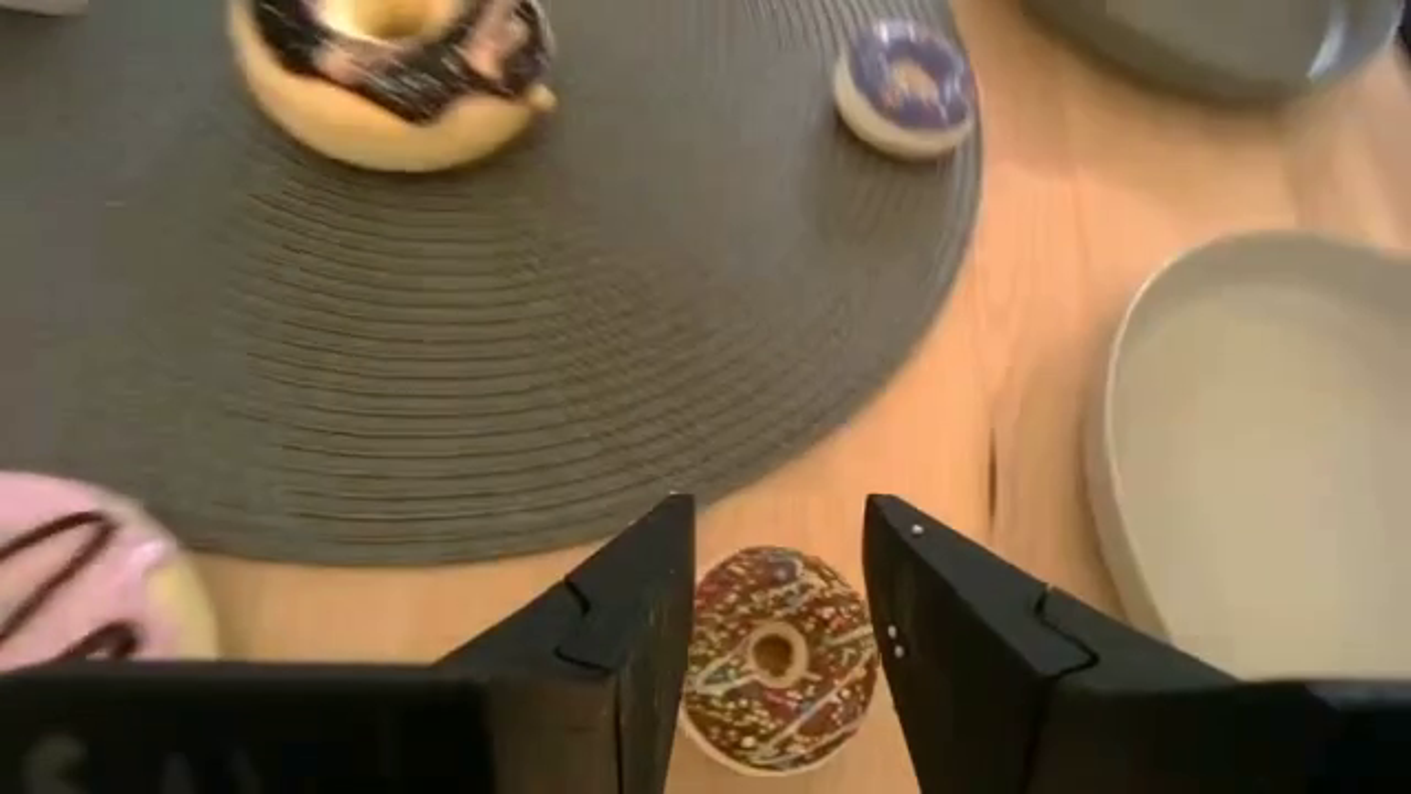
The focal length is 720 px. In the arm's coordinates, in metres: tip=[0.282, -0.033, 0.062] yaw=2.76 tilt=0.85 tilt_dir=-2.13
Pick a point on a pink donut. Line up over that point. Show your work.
Pink donut: at (80, 594)
Where the gripper would land: (693, 625)
Offset right in the image: about -0.121 m
Offset up in the image: about -0.004 m
Image right, in the arm's axes = (cos(yaw), sin(yaw)) = (cos(2.76), sin(2.76)) = (-0.928, 0.372)
Image up, in the arm's axes = (-sin(yaw), cos(yaw)) = (-0.372, -0.928)
Move = offset right * image right + offset up * image up = -0.121 * (-0.928, 0.372) + (-0.004) * (-0.372, -0.928) = (0.114, -0.041) m
Target = tip + move = (0.282, -0.033) + (0.114, -0.041) = (0.396, -0.074) m
Distance to move = sqrt(0.114^2 + (-0.041)^2) = 0.121 m
Lined up before moving (within 0.02 m)? 0.121 >= 0.02, so no
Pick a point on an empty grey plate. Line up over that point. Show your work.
Empty grey plate: at (1257, 462)
Where the gripper would land: (693, 625)
Offset right in the image: about 0.182 m
Offset up in the image: about 0.056 m
Image right, in the arm's axes = (cos(yaw), sin(yaw)) = (cos(2.76), sin(2.76)) = (-0.928, 0.372)
Image up, in the arm's axes = (-sin(yaw), cos(yaw)) = (-0.372, -0.928)
Move = offset right * image right + offset up * image up = 0.182 * (-0.928, 0.372) + 0.056 * (-0.372, -0.928) = (-0.190, 0.016) m
Target = tip + move = (0.282, -0.033) + (-0.190, 0.016) = (0.092, -0.017) m
Distance to move = sqrt((-0.190)^2 + 0.016^2) = 0.191 m
Lined up before moving (within 0.02 m)? 0.191 >= 0.02, so no
